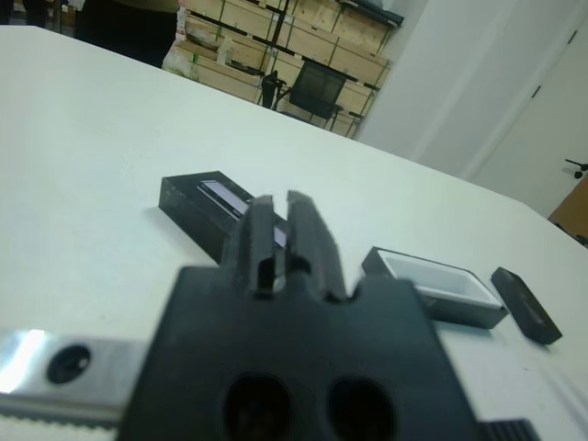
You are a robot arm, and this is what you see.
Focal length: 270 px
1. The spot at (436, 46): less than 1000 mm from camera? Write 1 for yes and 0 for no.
0
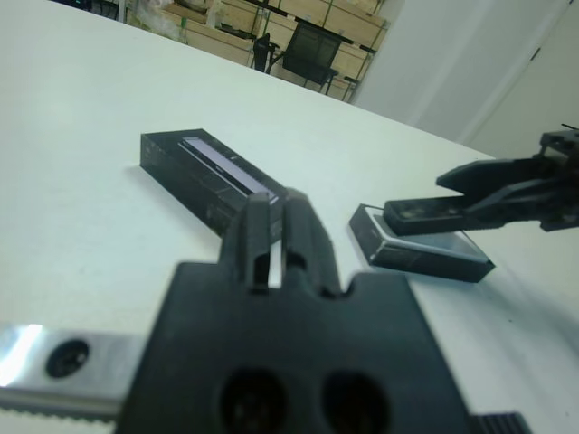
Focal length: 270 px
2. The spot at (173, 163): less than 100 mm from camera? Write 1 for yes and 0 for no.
0
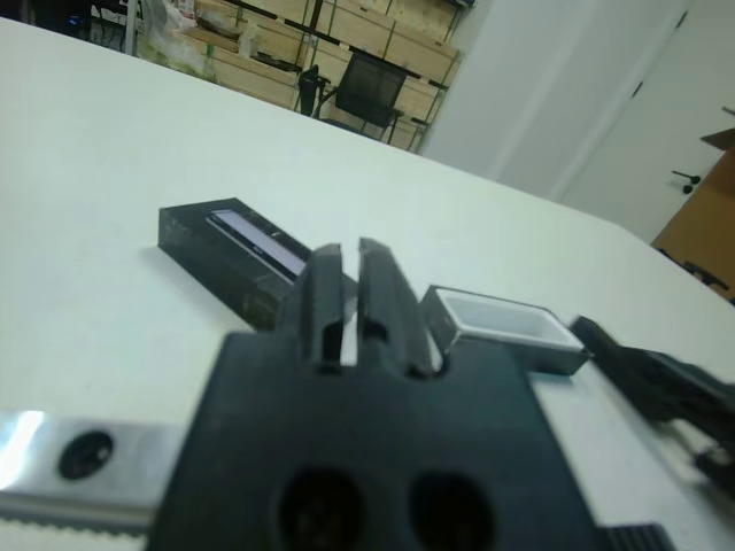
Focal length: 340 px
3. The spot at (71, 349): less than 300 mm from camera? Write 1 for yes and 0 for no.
1
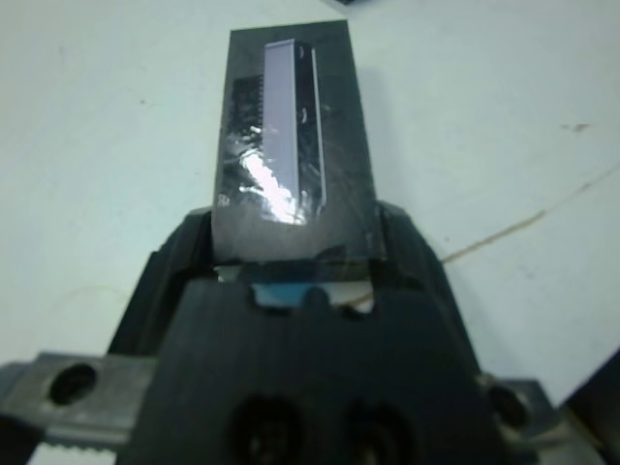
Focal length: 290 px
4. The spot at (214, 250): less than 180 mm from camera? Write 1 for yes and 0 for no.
1
